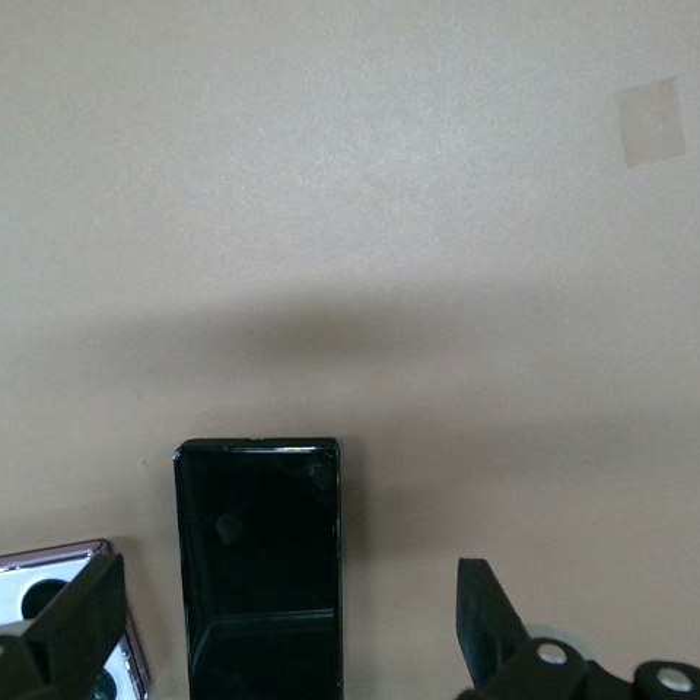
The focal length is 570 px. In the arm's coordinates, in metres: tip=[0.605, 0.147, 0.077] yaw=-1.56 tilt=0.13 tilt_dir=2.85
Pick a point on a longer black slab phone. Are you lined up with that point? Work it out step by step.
Longer black slab phone: at (257, 499)
Going straight down, the gripper lands at: (310, 467)
Gap right in the picture ~ -0.023 m
Gap up in the picture ~ -0.015 m
Picture right, in the arm's axes = (cos(yaw), sin(yaw)) = (cos(-1.56), sin(-1.56)) = (0.011, -1.000)
Picture up, in the arm's axes = (-sin(yaw), cos(yaw)) = (1.000, 0.011)
Move = gap right * picture right + gap up * picture up = -0.023 * (0.011, -1.000) + (-0.015) * (1.000, 0.011) = (-0.015, 0.023) m
New position = tip + move = (0.605, 0.147) + (-0.015, 0.023) = (0.590, 0.170) m
Distance to move = sqrt((-0.015)**2 + 0.023**2) = 0.027 m
Lined up (within 0.02 m)? 0.027 >= 0.02, so no
